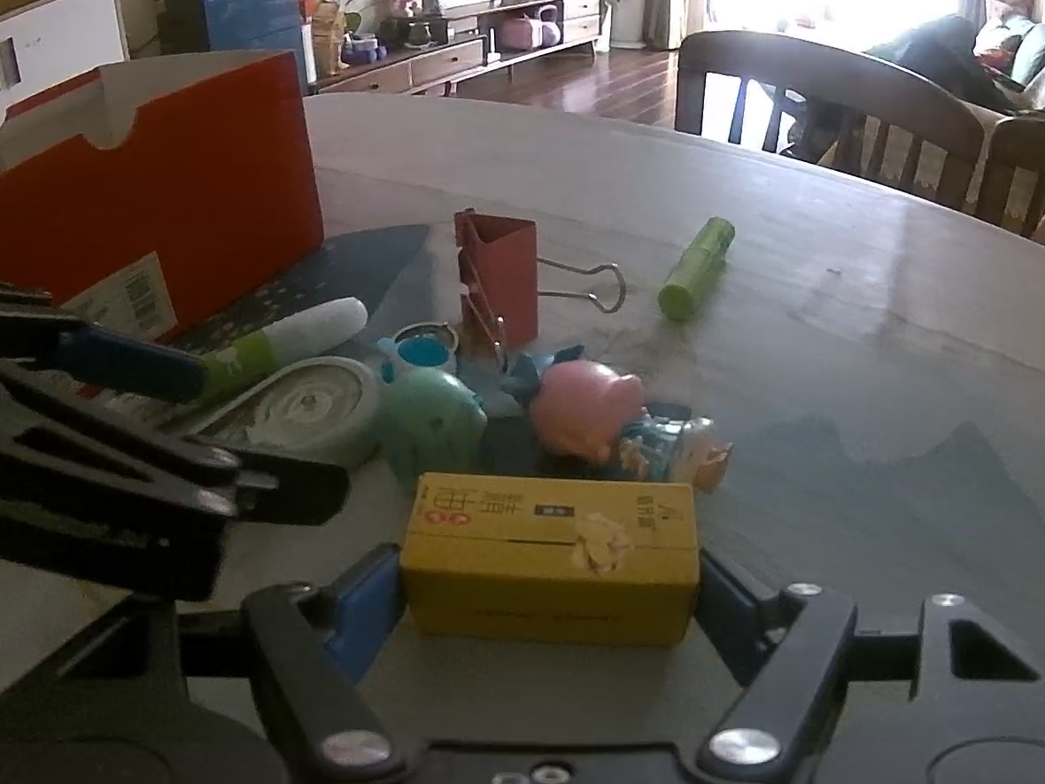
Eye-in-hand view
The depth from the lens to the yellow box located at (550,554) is 13 centimeters.
